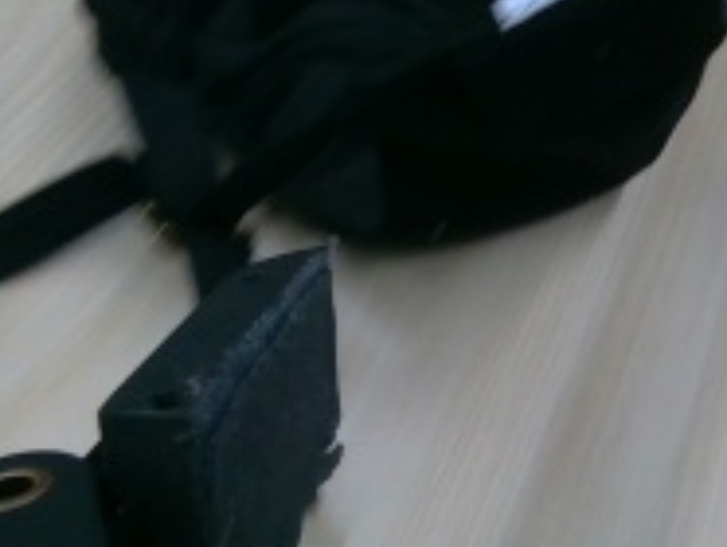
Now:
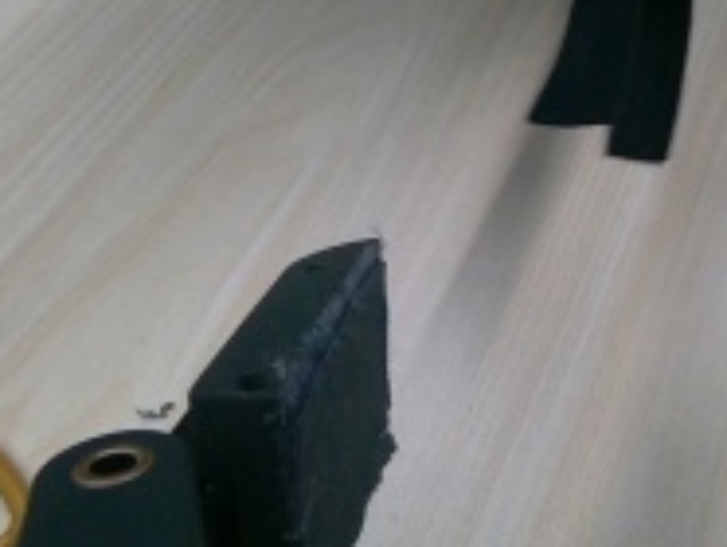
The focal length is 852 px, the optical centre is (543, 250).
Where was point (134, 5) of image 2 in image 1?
[69, 95]
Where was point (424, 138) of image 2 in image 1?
[361, 277]
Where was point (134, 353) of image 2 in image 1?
hidden
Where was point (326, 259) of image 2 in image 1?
on the gripper
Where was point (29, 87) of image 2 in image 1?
out of view
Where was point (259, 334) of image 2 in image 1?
on the gripper
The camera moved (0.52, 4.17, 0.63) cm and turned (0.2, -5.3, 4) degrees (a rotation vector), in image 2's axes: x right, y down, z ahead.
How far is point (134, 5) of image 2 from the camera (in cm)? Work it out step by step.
Same point in image 1: (69, 95)
Lens distortion: small
Without the rotation = (69, 95) rotated by (-0.2, 5.3, -4) degrees = (159, 134)
Parallax in y = 134 − 5 = 129 px
Pixels from centre = 134 − 250 = -116 px
Depth = (focal length × move down − pixels from centre × move ahead) / parallax = (852 × 4.17 − (-116) × 0.63) / 129 = (3552.84 − (-73.08)) / 129 = 3625.92 / 129 = 28.1 cm
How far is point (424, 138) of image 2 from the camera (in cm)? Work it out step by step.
Same point in image 1: (361, 277)
Lens distortion: small
Without the rotation = (361, 277) rotated by (-0.2, 5.3, -4) degrees = (444, 289)
Parallax in y = 289 − 138 = 151 px
Pixels from centre = 289 − 250 = 39 px
Depth = (focal length × move down − pixels from centre × move ahead) / parallax = (852 × 4.17 − 39 × 0.63) / 151 = (3552.84 − 24.57) / 151 = 3528.27 / 151 = 23.4 cm
